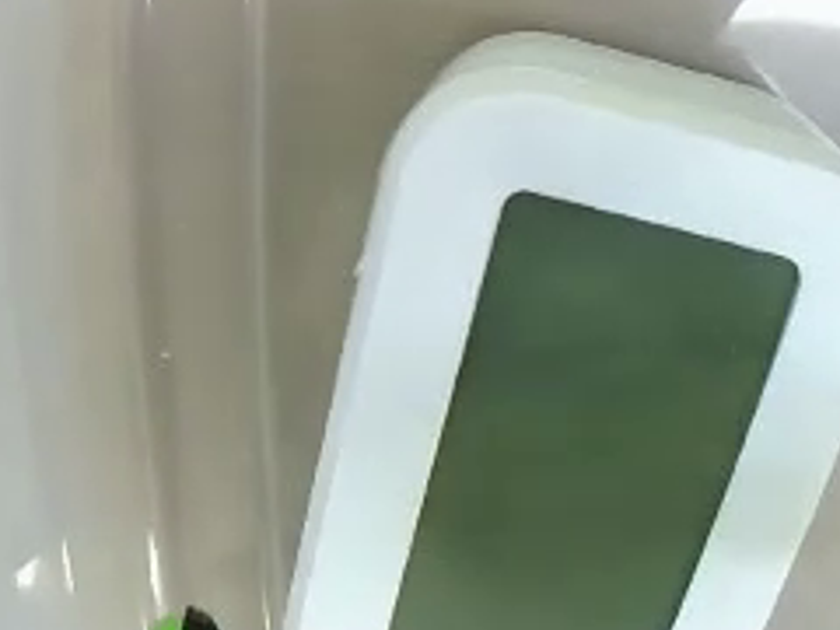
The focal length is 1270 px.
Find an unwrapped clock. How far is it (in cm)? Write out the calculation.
Position in the image: (579, 488)
Edges: (332, 417), (804, 535)
Apparent size = √((804 − 332)² + (535 − 417)²) = 487 px
Actual size ≈ 7.1 cm
Distance = focal length × actual size ÷ apparent size = 1270 × 7.1 ÷ 487 = 18.5 cm
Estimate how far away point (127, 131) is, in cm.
21.2
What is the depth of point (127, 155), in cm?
21.3
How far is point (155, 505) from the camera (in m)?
0.236
